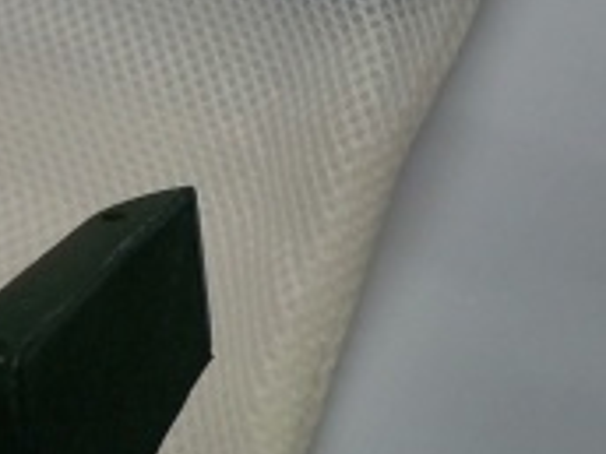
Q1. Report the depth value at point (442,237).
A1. Roughly 18.6cm

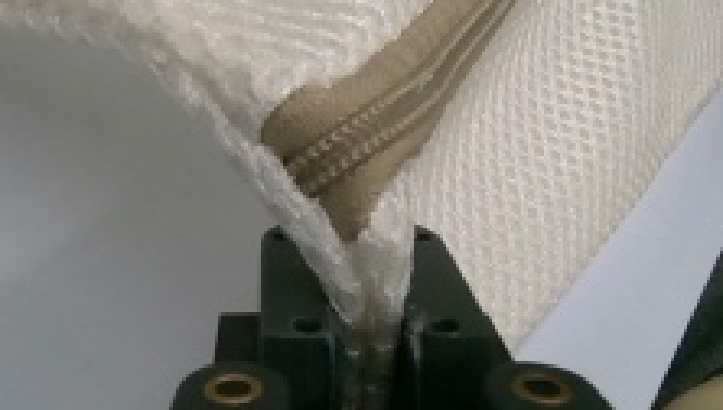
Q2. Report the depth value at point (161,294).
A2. Roughly 12.4cm

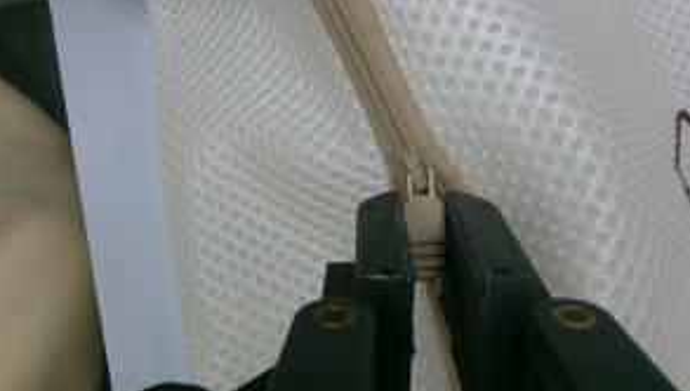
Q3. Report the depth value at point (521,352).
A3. Roughly 7.3cm

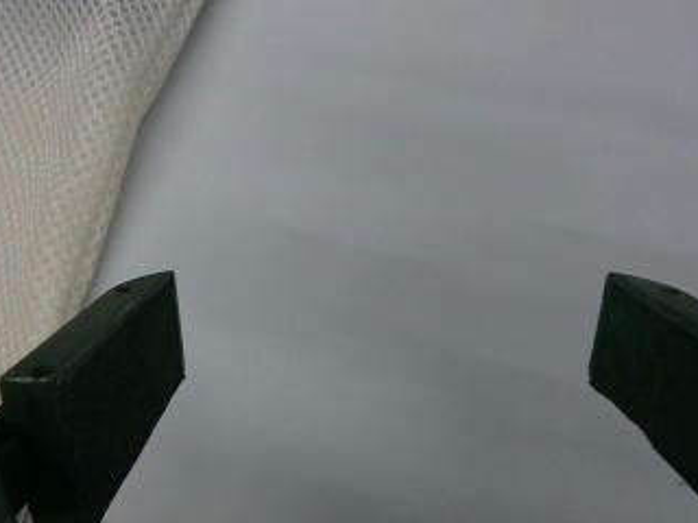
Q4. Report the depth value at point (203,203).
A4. Roughly 15.9cm

